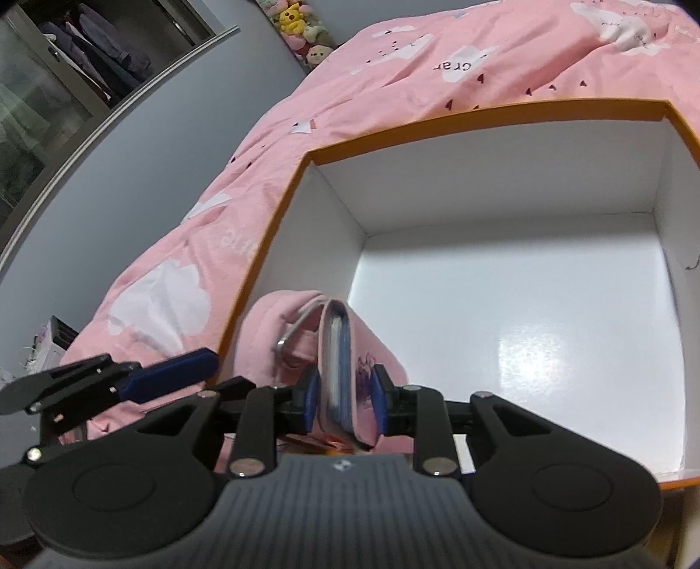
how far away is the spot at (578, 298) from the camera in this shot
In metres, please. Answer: 0.201 metres
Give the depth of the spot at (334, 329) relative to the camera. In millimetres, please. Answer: 147 millimetres
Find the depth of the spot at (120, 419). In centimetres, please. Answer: 21.0 centimetres
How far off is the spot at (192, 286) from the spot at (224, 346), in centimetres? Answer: 10.7 centimetres
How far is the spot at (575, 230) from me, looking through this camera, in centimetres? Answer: 22.2 centimetres
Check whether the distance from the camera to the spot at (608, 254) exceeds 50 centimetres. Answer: No
